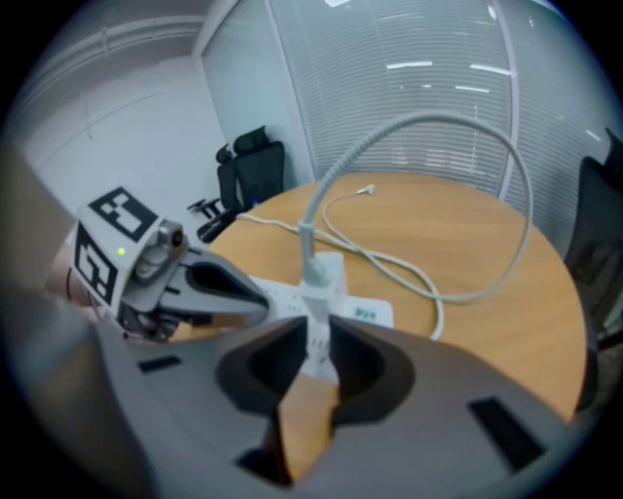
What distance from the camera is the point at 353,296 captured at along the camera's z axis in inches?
6.99

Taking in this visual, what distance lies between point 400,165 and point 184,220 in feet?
6.828

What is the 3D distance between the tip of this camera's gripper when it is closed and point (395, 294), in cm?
12.5

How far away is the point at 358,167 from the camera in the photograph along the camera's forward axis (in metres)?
0.759

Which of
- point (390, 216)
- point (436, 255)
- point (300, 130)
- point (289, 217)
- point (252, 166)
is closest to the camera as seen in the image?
point (436, 255)

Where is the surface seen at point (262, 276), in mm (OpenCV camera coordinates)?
(-90, 53, 240)

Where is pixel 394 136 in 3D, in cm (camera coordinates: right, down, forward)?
(37.4, -50.8, 54.5)

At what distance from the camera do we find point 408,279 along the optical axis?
0.593ft

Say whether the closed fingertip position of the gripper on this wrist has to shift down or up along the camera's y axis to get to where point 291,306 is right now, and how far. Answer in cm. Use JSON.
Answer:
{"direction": "down", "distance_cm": 2.3}

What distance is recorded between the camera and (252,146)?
96.7cm

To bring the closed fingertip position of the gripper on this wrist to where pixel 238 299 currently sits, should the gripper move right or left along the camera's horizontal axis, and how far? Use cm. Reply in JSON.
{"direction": "left", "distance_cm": 6.5}

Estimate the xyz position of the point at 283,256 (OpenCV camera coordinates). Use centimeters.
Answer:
(-5.9, 2.2, 27.1)

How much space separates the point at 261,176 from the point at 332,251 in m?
1.067

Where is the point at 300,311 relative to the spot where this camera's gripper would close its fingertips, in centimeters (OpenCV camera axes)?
(-1.1, 2.6, 6.0)

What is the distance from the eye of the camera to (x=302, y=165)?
3.283 ft

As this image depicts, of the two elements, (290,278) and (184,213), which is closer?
(290,278)

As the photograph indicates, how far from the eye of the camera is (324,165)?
2.893ft

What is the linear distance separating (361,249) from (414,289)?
101 millimetres

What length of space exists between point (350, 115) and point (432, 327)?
0.885m

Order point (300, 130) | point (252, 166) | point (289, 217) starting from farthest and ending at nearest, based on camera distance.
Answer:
point (252, 166) > point (300, 130) > point (289, 217)

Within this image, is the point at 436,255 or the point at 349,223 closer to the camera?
the point at 436,255

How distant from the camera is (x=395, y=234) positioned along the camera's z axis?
26.3cm

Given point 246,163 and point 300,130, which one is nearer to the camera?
point 300,130

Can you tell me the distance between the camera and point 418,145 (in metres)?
0.506

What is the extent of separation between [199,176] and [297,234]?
5.874ft

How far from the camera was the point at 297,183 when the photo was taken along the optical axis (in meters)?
1.148

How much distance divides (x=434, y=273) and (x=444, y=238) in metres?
0.104
